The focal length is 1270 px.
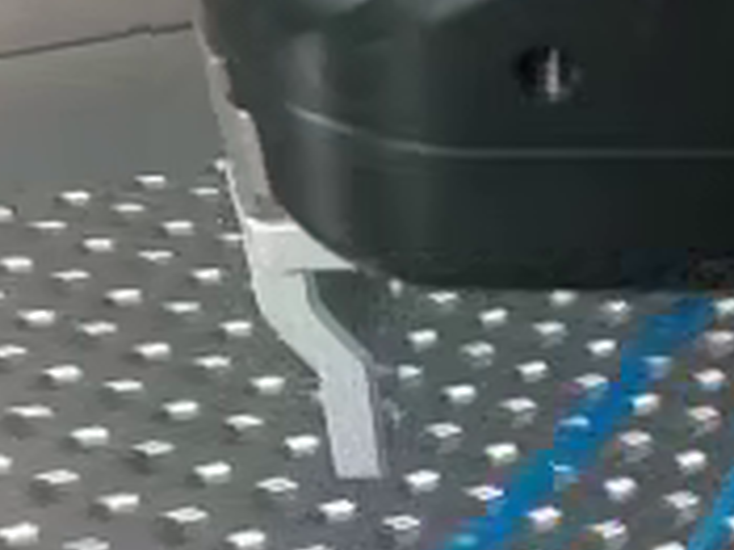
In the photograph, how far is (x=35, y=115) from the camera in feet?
1.205

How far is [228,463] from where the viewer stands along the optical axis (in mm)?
279

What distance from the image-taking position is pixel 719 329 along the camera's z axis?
32.0cm

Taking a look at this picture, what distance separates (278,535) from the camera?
0.265 meters

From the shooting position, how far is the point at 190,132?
0.367 m

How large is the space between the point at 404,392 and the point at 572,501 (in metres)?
0.048

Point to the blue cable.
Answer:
(543,484)

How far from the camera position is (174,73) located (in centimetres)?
38.7

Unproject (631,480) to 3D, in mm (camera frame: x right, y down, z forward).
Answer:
(59, 46, 281)

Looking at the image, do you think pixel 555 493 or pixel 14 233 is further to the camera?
pixel 14 233

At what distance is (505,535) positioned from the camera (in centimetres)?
26.8

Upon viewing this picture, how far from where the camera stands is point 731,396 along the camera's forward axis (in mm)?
302

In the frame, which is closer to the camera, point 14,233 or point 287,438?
point 287,438

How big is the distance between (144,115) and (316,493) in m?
0.142

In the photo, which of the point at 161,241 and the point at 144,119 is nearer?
the point at 161,241

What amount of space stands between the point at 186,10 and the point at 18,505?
0.195 m

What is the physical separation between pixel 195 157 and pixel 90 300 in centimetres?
6.1

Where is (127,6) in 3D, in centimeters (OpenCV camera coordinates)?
(-7.2, -8.1, 41.2)
